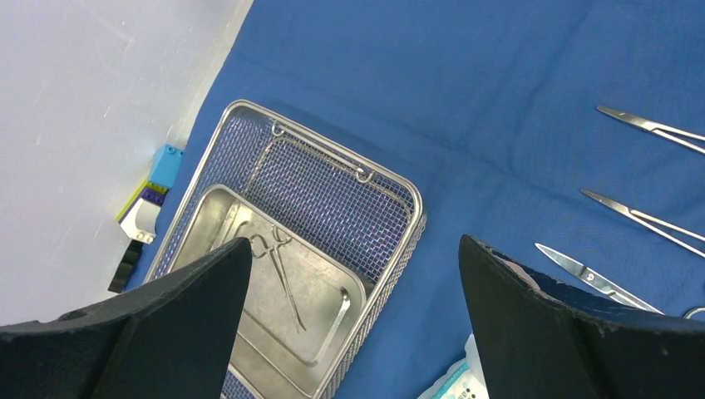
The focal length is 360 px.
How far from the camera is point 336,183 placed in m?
0.397

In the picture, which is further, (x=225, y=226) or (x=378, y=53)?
(x=225, y=226)

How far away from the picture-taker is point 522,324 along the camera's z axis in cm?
9.1

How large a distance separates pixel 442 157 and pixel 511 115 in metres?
0.073

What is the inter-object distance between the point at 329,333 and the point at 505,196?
0.726ft

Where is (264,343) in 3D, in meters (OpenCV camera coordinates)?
(-0.105, 0.161, 0.403)

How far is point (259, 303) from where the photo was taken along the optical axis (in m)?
0.412

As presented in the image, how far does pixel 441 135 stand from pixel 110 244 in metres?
0.492

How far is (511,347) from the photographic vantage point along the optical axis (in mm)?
98

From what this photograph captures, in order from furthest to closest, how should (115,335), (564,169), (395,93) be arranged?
(395,93) > (564,169) > (115,335)

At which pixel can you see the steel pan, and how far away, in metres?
(216,224), 0.446 metres

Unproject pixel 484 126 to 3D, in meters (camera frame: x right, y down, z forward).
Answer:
(0.119, -0.070, 0.338)

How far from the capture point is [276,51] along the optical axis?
463 millimetres

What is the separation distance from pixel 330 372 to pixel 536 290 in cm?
25.4

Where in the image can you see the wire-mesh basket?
[391,179]

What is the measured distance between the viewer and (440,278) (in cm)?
33.6

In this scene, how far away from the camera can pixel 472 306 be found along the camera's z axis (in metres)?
0.130

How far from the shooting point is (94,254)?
1.673 ft

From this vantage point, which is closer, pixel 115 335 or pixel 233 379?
pixel 115 335
